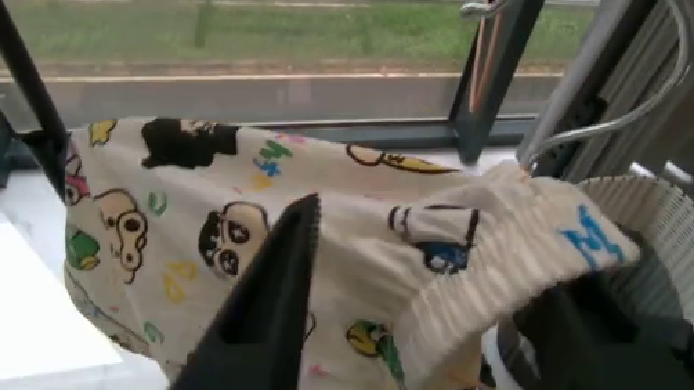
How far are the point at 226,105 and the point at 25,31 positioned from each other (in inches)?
20.23

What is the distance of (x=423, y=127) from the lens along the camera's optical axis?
159.6 centimetres

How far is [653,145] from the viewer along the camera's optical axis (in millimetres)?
1565

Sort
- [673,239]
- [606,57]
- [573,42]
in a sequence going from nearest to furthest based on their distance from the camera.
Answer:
1. [673,239]
2. [606,57]
3. [573,42]

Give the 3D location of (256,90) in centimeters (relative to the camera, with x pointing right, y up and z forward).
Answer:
(-27.8, 32.0, 141.1)

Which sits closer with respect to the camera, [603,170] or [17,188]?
[17,188]

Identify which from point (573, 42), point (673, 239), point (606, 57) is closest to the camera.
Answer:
point (673, 239)

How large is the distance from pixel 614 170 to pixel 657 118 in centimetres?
22.9

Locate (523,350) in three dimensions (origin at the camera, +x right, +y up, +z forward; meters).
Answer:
(0.404, -0.358, 1.000)

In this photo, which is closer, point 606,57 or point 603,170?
point 606,57

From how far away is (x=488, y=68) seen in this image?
1.40 m

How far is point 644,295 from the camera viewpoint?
1.08 meters

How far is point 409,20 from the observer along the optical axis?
134.8 centimetres

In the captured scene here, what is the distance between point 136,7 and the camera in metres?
1.18

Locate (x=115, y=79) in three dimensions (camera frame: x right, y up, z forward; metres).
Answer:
(-0.649, 0.323, 1.303)

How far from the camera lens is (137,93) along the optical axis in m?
1.34

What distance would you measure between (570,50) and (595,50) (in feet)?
0.86

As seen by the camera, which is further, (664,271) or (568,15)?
(568,15)

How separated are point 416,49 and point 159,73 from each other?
76.5 centimetres

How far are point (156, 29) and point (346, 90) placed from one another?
56.6cm

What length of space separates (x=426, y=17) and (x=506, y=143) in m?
0.58

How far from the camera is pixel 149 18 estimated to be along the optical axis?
1206 mm

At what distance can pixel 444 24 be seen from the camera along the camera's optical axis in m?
1.38
